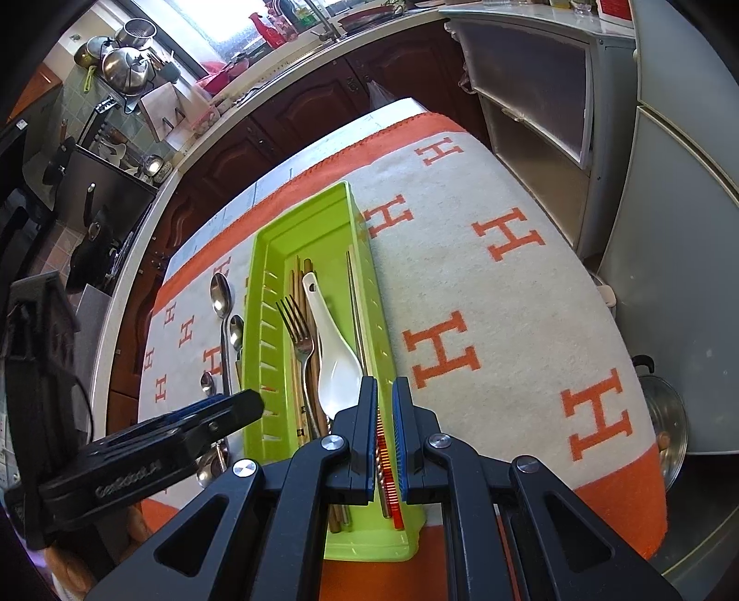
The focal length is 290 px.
- What is the direct line distance between pixel 167,339 and the green tray seen at 300,222 (centimeters)?
- About 34.2 centimetres.
- what is distance of the green tray seen at 300,222 to the camera
In centimeters, please.
- About 27.5 centimetres.
- Give me the depth of pixel 283,108. In centimeters, please.
- About 70.0 centimetres.
- Distance of the metal fork seen at 298,333 from the lens (centimeters)?
- About 24.3 centimetres.
